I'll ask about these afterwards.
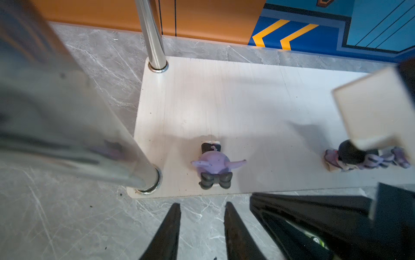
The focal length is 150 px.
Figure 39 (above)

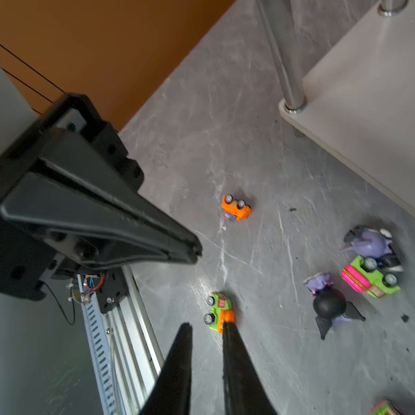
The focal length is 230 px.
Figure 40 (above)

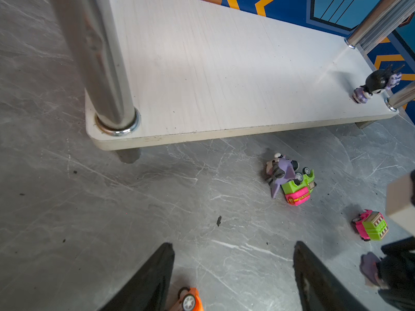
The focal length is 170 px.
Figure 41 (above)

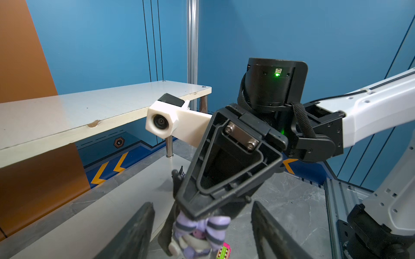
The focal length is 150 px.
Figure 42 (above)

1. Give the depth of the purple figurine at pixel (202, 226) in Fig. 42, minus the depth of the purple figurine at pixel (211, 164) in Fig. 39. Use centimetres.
-6 centimeters
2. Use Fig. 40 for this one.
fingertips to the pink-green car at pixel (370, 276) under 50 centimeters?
yep
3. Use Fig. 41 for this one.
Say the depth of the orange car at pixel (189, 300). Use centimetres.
roughly 14 centimeters
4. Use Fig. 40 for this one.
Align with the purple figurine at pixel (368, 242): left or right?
right
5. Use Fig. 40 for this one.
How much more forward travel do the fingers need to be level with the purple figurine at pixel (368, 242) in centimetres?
roughly 15 centimeters
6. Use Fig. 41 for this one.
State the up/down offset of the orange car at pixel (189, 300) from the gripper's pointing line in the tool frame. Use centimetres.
down 8 centimeters
